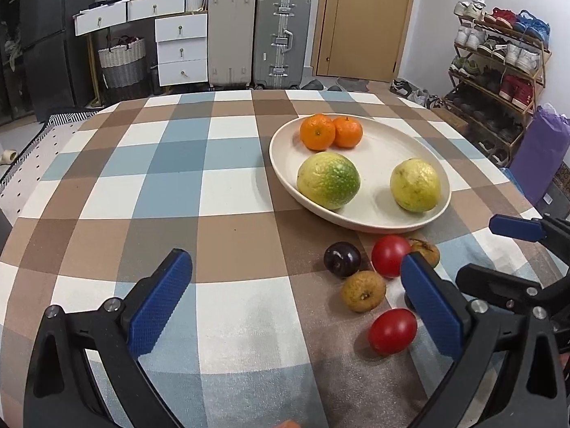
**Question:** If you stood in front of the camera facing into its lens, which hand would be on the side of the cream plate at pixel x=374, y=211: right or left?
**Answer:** left

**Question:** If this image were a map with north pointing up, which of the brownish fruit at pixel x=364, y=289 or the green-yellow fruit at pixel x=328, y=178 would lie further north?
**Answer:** the green-yellow fruit

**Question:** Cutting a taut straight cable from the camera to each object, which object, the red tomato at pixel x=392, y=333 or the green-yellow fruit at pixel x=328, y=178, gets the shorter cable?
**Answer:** the red tomato

